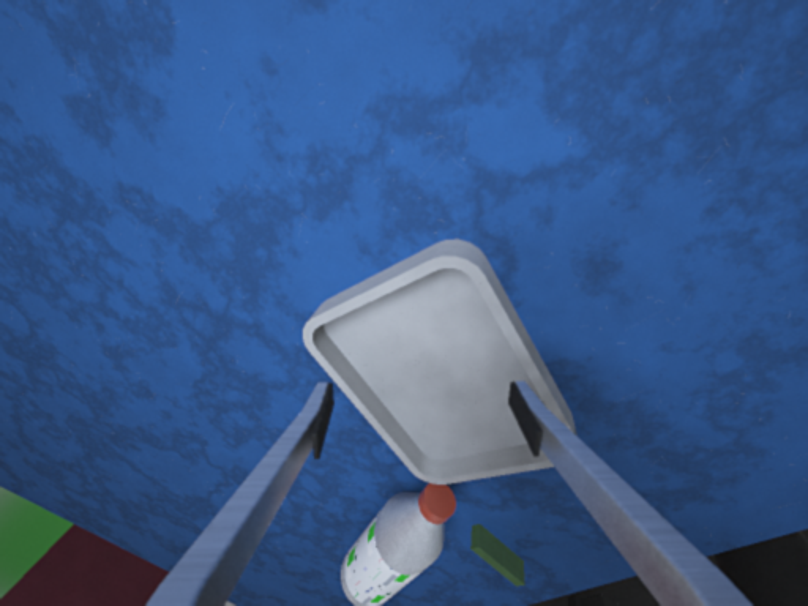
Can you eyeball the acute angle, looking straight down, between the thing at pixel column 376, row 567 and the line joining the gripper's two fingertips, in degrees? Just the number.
68

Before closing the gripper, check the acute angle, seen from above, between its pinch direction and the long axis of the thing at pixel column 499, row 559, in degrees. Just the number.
45

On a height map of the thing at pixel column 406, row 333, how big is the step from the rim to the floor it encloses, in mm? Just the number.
19

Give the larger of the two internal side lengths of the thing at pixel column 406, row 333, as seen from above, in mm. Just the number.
171

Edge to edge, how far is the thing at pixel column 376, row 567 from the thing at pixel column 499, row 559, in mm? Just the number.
35

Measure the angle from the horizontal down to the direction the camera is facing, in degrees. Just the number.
56

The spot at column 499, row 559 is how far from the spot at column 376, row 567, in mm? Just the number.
127

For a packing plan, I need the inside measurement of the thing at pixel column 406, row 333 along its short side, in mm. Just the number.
124

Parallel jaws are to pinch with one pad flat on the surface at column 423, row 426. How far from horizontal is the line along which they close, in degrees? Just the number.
90

